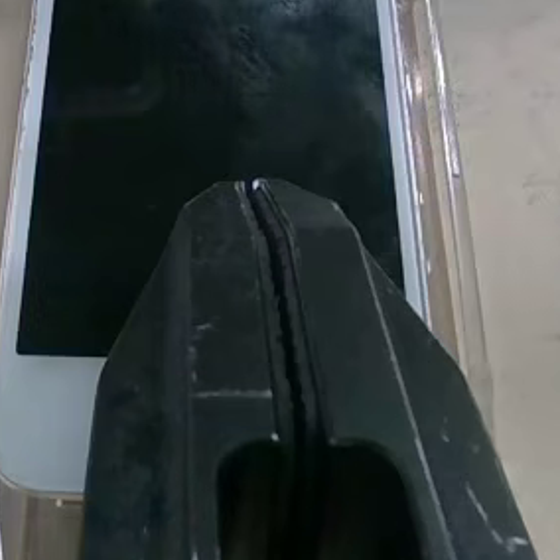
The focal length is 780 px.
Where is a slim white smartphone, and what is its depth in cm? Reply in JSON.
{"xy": [217, 30], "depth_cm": 11.6}
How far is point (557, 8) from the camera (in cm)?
12.5
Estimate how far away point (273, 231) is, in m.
0.079
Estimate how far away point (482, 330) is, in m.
0.100
